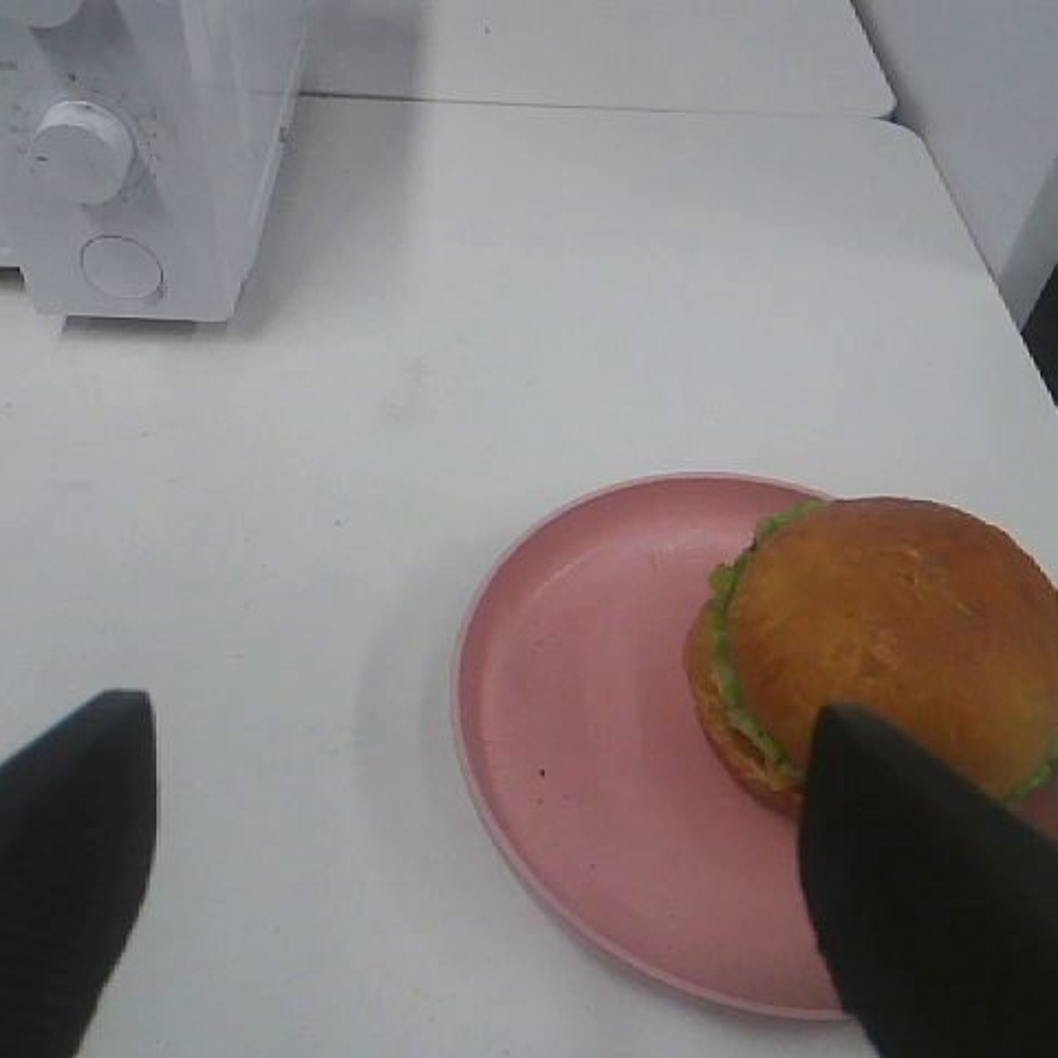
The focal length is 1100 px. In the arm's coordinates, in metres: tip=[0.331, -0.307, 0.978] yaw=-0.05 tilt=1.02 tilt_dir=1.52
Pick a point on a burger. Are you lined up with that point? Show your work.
Burger: at (889, 649)
Where the gripper would land if lowered straight down: below the image
Error right in the image: about 0.117 m
Error up in the image: about 0.106 m
Image right, in the arm's axes = (cos(yaw), sin(yaw)) = (cos(-0.05), sin(-0.05)) = (0.999, -0.050)
Image up, in the arm's axes = (-sin(yaw), cos(yaw)) = (0.050, 0.999)
Move = error right * image right + error up * image up = 0.117 * (0.999, -0.050) + 0.106 * (0.050, 0.999) = (0.122, 0.100) m
New position = tip + move = (0.331, -0.307) + (0.122, 0.100) = (0.453, -0.207) m
Distance to move = sqrt(0.122^2 + 0.100^2) = 0.158 m
Lined up (within 0.02 m)? 0.158 >= 0.02, so no
